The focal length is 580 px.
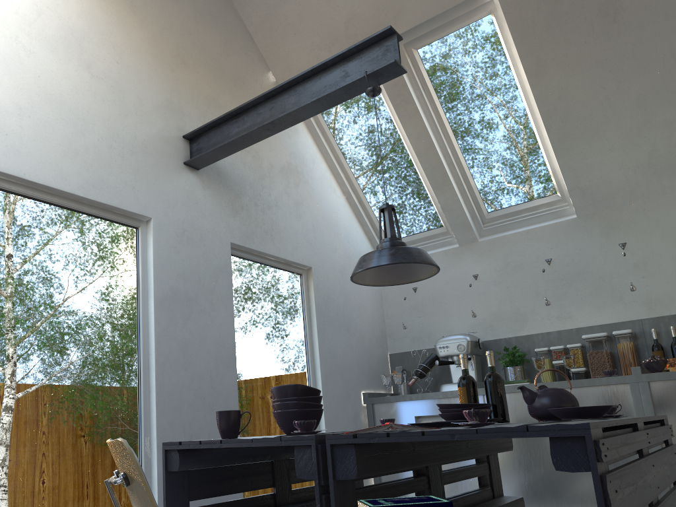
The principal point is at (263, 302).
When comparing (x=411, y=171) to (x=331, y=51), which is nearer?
(x=331, y=51)

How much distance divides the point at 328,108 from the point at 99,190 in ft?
4.54

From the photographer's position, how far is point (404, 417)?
15.7ft

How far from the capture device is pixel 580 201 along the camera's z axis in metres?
4.54

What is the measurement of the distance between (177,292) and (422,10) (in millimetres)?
2695

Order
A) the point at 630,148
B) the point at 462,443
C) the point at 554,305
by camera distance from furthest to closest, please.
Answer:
the point at 554,305, the point at 630,148, the point at 462,443

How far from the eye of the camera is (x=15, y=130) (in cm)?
294

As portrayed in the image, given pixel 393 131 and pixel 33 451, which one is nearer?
pixel 33 451

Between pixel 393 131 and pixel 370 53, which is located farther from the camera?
pixel 393 131

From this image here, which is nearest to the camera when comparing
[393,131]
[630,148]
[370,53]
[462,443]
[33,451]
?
[462,443]

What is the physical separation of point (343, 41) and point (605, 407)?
342 centimetres

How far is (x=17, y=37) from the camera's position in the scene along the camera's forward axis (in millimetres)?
3054

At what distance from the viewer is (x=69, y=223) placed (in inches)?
126

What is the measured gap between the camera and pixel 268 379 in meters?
4.22

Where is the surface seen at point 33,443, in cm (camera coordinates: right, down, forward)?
(-114, 68, 280)

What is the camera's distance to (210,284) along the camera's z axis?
12.6 ft

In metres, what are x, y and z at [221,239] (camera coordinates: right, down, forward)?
(-0.31, -0.44, 4.00)

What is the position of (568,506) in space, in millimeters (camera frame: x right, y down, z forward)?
(2038, 1385, 3923)

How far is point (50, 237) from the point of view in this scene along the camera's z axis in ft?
10.1

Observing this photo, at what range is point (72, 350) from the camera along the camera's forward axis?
306cm

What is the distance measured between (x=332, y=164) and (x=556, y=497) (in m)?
3.24

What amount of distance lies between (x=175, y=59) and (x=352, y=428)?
3.13m

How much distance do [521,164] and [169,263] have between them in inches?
120
